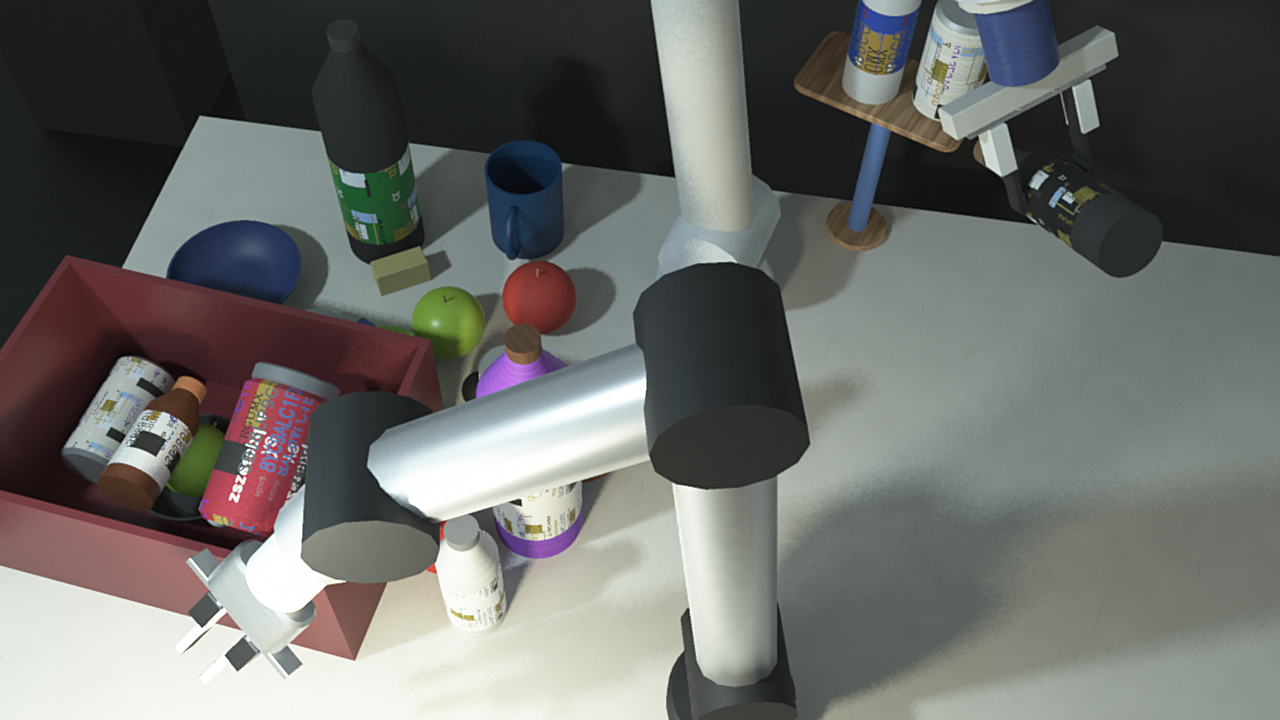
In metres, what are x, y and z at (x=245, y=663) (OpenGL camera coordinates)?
(-0.292, -0.225, -0.924)

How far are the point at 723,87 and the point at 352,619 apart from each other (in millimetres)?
595

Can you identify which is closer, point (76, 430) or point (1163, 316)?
point (76, 430)

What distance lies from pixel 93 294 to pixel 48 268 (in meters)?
1.517

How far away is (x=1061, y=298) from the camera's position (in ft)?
4.744

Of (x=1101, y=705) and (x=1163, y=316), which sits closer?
(x=1101, y=705)

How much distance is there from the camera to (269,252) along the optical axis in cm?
144.1

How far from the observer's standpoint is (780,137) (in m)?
1.625

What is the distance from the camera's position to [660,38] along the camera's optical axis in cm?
112.8

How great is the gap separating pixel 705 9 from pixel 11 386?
735 mm

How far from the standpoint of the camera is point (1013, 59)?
3.342ft

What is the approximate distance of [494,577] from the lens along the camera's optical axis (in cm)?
111.6

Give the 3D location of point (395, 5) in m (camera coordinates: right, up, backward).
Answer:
(-0.303, 0.439, -1.545)

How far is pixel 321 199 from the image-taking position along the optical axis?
1506mm

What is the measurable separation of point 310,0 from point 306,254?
1.123 feet

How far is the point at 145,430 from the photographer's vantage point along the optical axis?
1.153m

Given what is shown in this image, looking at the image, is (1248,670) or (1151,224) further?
(1248,670)
